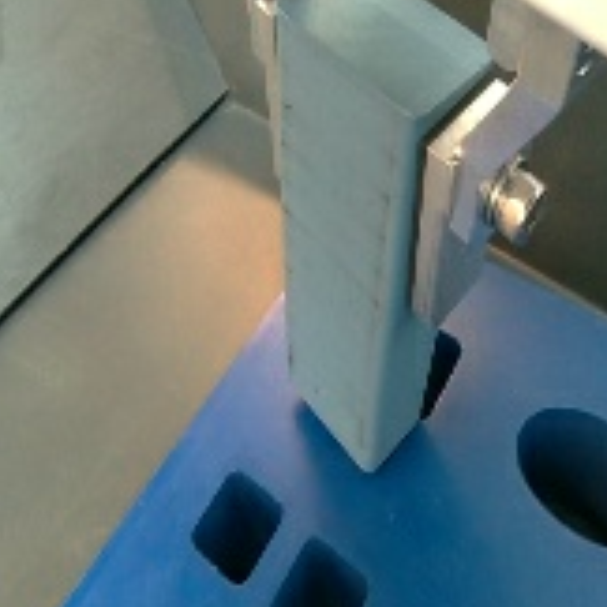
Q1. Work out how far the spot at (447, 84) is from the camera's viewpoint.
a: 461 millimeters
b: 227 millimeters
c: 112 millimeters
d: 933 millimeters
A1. c: 112 millimeters

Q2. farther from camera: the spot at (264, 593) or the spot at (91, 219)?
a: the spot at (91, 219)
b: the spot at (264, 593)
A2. a: the spot at (91, 219)

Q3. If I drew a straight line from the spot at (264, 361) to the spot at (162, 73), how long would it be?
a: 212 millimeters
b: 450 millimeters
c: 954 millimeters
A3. a: 212 millimeters

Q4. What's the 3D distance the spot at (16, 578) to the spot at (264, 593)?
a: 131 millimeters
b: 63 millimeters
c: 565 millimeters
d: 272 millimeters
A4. a: 131 millimeters

